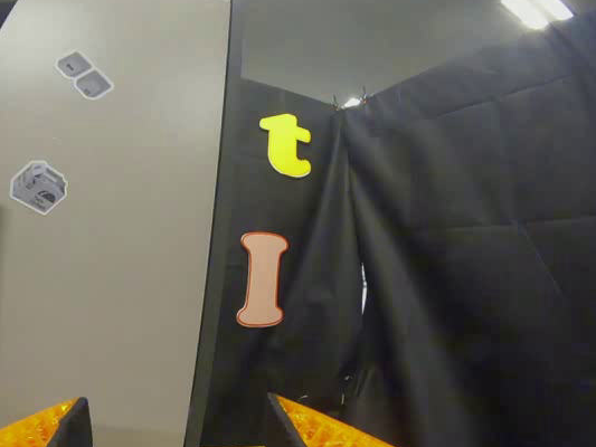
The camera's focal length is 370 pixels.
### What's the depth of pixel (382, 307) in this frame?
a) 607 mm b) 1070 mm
b) 1070 mm

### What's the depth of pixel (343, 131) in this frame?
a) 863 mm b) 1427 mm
b) 1427 mm

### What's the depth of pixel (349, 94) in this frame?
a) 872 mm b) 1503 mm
b) 1503 mm

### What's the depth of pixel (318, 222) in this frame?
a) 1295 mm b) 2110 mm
a) 1295 mm

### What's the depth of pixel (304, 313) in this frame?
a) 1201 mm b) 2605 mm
a) 1201 mm

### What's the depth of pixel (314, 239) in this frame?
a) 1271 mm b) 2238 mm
a) 1271 mm

